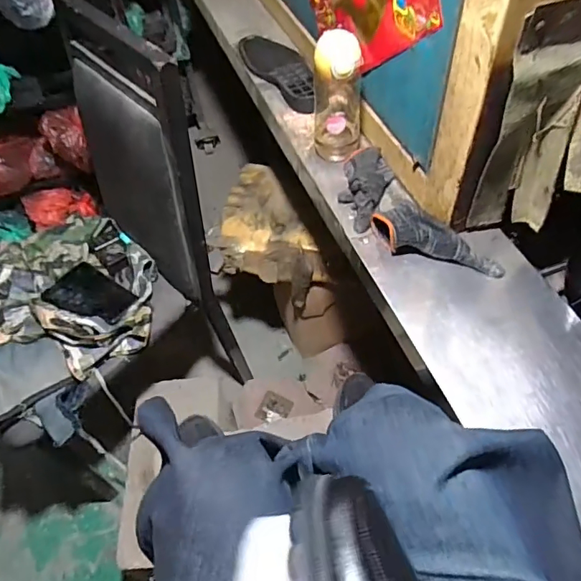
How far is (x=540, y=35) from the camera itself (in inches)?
19.49

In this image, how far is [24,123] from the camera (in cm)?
126.7

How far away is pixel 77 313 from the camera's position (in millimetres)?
926

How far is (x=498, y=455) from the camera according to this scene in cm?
43.2

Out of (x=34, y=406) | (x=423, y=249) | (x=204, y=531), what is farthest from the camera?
(x=34, y=406)

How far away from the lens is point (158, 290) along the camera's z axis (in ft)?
3.290

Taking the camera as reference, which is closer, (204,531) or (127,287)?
(204,531)

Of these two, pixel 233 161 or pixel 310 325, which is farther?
pixel 233 161

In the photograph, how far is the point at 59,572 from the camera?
1108 millimetres

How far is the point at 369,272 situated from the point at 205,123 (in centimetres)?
146.6

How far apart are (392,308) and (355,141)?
31.7 centimetres

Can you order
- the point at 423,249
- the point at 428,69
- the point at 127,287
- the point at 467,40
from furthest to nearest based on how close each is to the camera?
1. the point at 127,287
2. the point at 423,249
3. the point at 428,69
4. the point at 467,40

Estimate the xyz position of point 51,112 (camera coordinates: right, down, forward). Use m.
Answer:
(-0.596, -0.444, 1.224)

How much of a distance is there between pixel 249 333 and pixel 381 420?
3.470ft

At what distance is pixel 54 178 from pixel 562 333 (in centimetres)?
128.0

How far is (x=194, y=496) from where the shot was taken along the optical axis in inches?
15.47

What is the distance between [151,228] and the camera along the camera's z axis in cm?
94.3

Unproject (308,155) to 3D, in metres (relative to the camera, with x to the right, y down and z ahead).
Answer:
(0.031, -0.230, 0.836)

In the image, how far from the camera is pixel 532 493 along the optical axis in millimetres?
443

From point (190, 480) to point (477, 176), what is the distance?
0.492m

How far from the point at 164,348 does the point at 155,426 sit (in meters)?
0.986

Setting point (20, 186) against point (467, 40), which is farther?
point (20, 186)

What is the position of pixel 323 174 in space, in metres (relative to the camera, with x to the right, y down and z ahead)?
(0.055, -0.192, 0.815)
